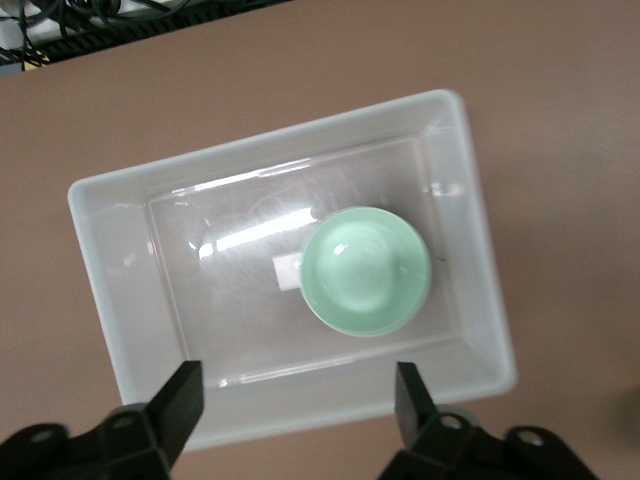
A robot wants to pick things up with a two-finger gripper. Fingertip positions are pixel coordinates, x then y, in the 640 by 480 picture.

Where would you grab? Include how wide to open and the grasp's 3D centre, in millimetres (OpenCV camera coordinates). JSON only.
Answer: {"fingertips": [[385, 289], [423, 310]], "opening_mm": 43, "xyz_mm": [81, 55, 385]}

